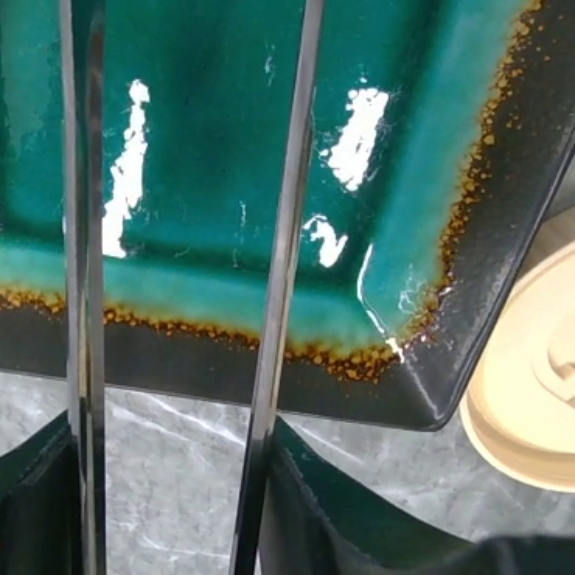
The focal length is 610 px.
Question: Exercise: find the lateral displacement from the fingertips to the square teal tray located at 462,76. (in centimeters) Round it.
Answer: 8 to the right

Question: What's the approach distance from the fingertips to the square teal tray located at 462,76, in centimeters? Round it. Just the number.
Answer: 8

